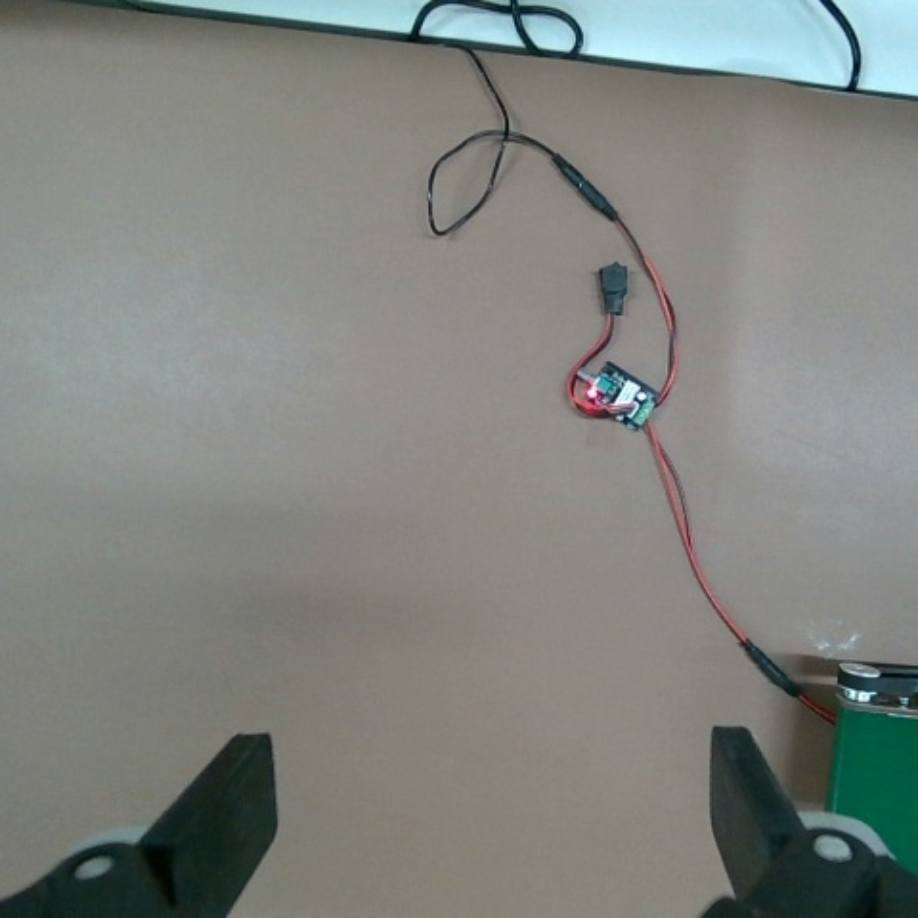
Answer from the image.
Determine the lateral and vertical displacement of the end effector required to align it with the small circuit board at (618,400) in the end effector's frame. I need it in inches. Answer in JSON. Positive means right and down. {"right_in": 2.6, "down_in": -3.1}
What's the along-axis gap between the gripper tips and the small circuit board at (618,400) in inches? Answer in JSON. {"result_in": 16.3}
